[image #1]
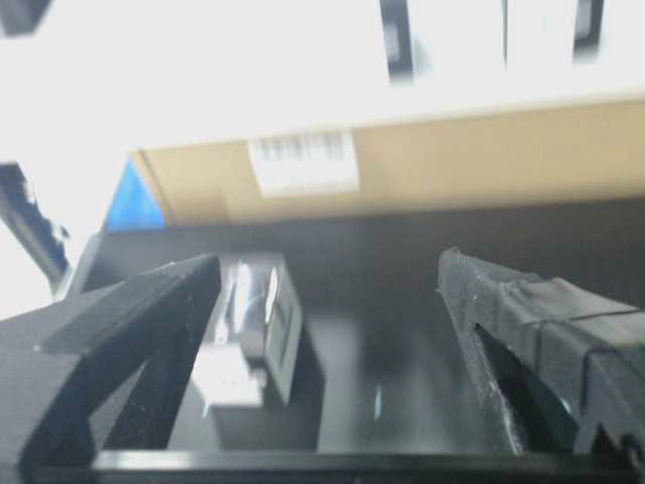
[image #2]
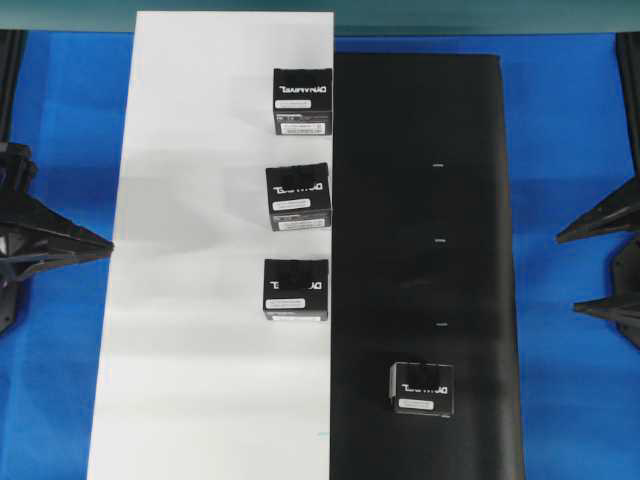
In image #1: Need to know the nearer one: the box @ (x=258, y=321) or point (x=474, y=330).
point (x=474, y=330)
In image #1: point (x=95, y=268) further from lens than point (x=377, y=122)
Yes
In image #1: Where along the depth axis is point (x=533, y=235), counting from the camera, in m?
0.408
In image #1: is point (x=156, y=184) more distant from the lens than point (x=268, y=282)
Yes
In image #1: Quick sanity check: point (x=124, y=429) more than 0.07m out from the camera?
Yes
